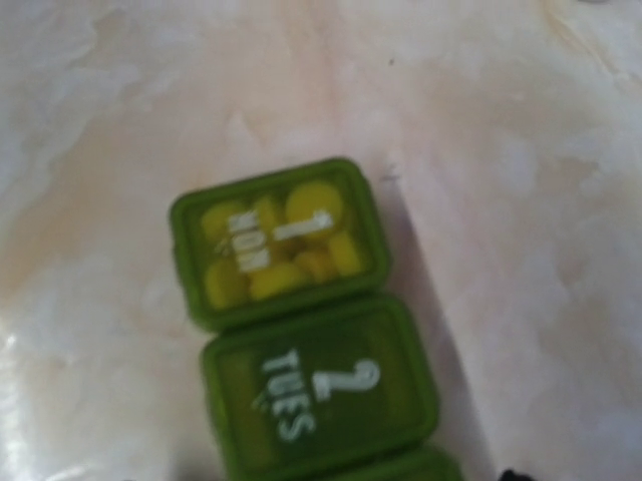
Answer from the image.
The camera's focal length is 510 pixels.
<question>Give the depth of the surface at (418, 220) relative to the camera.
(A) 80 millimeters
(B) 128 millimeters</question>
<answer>B</answer>
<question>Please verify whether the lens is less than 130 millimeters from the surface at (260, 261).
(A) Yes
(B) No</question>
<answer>A</answer>
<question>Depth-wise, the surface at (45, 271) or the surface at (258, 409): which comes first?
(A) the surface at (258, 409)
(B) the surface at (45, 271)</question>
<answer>A</answer>
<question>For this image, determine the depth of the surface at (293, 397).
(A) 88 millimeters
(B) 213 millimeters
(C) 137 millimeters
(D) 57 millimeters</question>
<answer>A</answer>
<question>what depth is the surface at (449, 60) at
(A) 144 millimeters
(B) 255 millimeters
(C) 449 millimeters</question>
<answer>A</answer>
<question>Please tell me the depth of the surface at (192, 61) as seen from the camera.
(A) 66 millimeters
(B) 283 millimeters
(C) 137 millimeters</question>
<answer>C</answer>
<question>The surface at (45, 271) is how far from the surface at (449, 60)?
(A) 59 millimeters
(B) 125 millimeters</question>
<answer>B</answer>
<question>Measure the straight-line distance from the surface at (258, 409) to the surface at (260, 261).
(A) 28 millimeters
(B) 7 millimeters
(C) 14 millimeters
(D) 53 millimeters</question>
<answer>A</answer>
